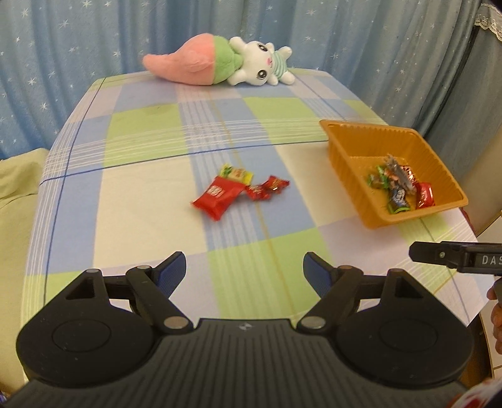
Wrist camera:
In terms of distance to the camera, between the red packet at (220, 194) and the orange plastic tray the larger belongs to the orange plastic tray.
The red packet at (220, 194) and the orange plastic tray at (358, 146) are 288 mm apart.
